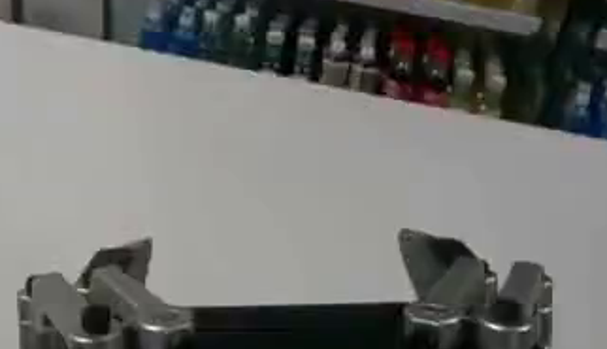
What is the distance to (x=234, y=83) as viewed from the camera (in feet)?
2.127

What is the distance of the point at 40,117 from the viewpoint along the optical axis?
20.75 inches

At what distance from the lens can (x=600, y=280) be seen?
46.5cm

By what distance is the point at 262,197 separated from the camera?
48.2cm

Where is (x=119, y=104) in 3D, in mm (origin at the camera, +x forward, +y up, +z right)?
(570, 65, -172)

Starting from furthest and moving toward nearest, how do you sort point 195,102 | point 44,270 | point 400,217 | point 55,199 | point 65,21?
point 65,21 > point 195,102 > point 400,217 > point 55,199 > point 44,270

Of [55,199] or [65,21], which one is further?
[65,21]

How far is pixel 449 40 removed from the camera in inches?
58.79

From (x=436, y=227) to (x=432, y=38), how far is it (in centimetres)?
102.9

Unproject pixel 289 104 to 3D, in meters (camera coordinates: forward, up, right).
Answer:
(0.625, 0.071, -0.015)

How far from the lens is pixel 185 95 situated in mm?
610

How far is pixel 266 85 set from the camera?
65.7 cm

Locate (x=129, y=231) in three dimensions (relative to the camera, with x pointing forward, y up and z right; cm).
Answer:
(42.3, -3.8, -11.9)

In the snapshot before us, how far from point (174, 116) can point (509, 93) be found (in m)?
1.066

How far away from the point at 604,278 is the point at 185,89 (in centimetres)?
39.9

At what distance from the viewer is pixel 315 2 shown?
157.6 centimetres

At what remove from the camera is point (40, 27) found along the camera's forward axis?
2.119 metres

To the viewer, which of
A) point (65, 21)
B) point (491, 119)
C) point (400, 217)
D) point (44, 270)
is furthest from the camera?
point (65, 21)

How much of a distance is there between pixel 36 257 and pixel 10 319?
52 mm

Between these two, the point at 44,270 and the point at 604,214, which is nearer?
the point at 44,270

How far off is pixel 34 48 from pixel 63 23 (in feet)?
5.258

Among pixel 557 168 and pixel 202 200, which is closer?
pixel 202 200

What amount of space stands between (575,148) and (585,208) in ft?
0.394
